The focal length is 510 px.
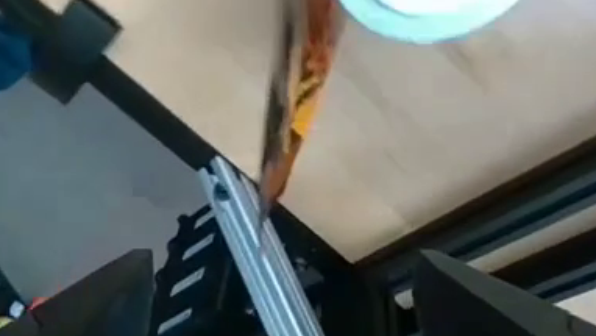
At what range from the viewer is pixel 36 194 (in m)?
1.34

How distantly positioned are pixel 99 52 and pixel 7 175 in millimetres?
1292

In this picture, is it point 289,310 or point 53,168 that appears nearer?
point 289,310

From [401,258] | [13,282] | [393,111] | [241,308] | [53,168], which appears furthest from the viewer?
[13,282]

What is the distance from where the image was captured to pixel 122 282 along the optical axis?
0.268ft

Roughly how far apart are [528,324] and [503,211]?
0.20 m

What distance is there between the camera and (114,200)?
4.359 feet

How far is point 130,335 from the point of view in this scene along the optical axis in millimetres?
83

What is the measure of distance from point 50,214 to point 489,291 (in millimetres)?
1499

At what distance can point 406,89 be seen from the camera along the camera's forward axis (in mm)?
239

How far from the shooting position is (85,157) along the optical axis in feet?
4.07

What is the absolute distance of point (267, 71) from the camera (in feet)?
0.78

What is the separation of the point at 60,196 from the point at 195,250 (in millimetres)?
1043

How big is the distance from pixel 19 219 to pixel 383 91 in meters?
1.47

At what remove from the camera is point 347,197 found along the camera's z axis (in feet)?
0.92

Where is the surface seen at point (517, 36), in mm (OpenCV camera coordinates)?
(89, -54, 221)

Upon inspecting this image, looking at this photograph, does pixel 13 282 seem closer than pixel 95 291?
No

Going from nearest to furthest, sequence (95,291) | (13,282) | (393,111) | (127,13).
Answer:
(95,291)
(127,13)
(393,111)
(13,282)

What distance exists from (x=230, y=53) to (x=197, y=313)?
227mm

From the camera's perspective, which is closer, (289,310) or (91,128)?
(289,310)

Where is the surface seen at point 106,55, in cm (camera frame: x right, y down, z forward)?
(-9.4, -5.5, 23.8)

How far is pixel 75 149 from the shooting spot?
1231 mm

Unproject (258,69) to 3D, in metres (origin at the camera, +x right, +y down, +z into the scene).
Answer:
(-0.020, -0.046, 0.238)
